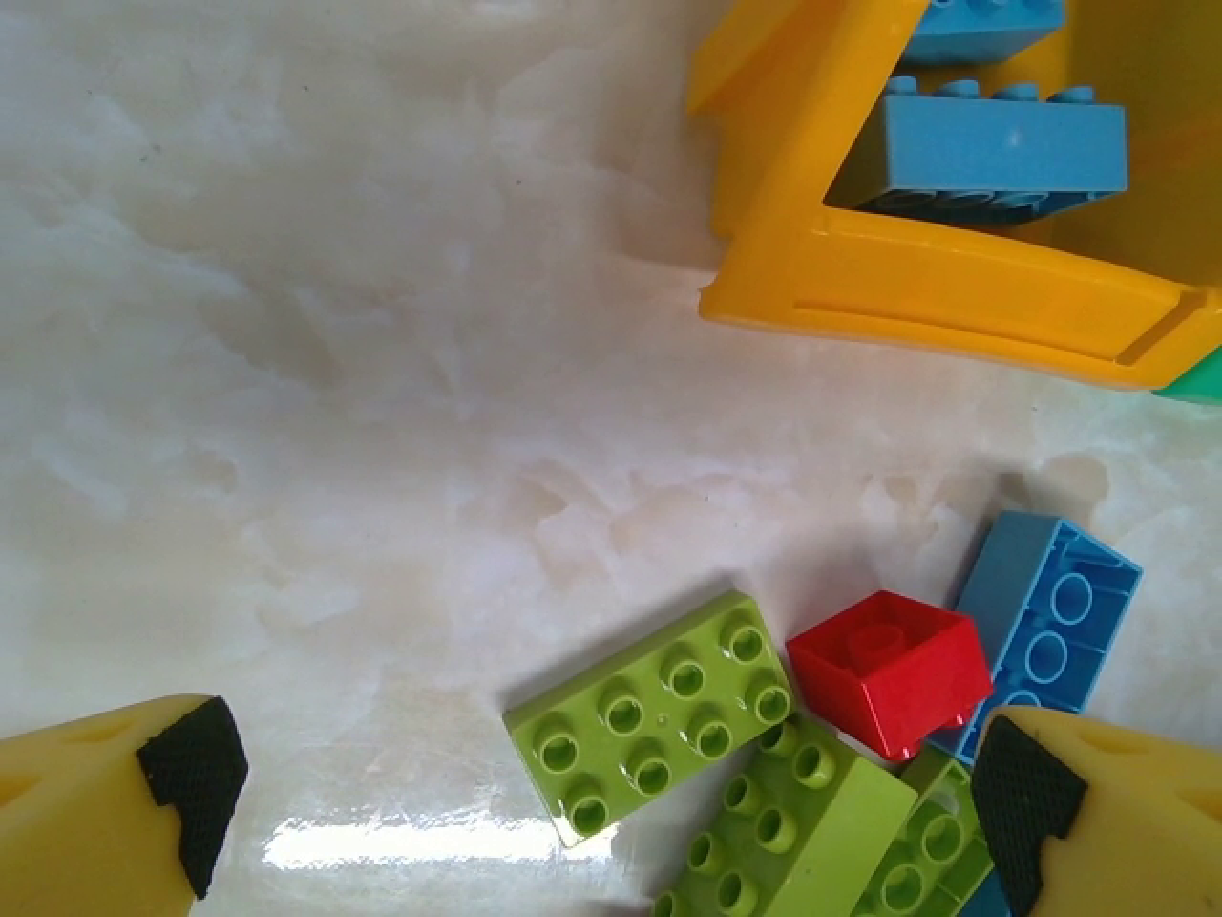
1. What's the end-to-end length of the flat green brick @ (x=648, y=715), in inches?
Around 2.5 inches long.
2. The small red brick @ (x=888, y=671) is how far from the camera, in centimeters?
I'd say 16.1 centimeters.
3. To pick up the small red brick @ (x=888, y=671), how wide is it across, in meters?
Just about 0.042 meters.
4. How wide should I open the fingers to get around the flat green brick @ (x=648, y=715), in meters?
0.032 meters
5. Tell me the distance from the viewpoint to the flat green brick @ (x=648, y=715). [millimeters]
Depth: 169 millimeters.
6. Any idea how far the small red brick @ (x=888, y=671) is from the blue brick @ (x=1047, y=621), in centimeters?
Straight line: 6.0 centimeters.
